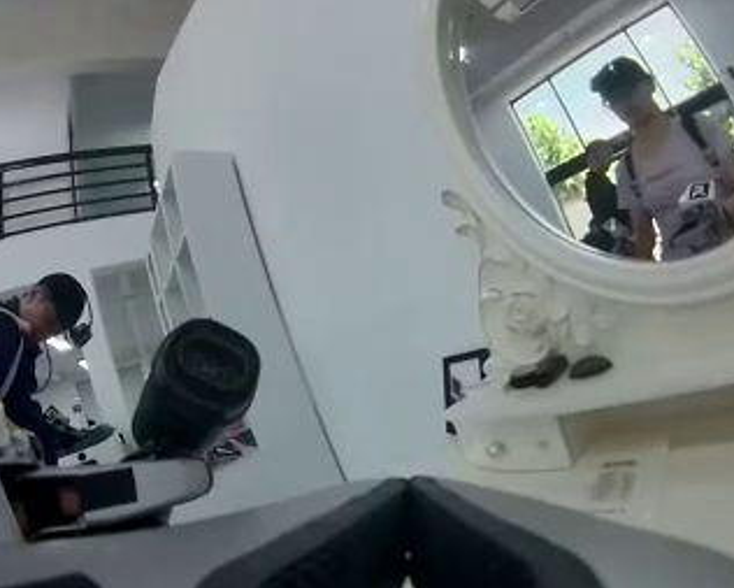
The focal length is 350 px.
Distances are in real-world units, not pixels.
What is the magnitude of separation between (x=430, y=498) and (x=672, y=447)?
37.4 cm

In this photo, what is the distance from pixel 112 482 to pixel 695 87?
63.1 cm

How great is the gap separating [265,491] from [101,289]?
8.694 feet

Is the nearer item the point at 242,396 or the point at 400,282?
the point at 242,396

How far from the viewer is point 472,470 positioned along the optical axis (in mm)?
464

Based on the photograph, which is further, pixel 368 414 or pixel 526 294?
pixel 368 414

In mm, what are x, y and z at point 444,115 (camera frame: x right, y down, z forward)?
(116, -279, 499)

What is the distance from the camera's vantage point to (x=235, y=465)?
1094 millimetres

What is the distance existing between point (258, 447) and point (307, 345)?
384 millimetres

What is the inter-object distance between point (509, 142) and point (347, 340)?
67.4cm

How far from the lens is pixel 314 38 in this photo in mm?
817

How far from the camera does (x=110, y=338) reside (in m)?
2.670

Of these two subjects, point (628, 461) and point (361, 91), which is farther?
point (361, 91)

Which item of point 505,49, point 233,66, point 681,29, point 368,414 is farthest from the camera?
point 233,66

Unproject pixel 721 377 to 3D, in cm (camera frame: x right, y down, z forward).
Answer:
(31.4, 7.6, 21.7)

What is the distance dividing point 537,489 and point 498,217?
36.3 centimetres

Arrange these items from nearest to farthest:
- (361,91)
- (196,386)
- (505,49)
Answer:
(196,386), (505,49), (361,91)

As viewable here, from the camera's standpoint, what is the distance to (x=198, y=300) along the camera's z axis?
127.9 cm

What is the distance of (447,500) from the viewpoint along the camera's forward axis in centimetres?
8.8

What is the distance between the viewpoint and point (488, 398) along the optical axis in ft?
1.513

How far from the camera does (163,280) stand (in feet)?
5.466

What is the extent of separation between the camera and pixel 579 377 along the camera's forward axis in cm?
38.6

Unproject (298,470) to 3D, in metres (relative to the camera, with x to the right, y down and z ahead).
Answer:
(-0.249, 0.615, 1.152)
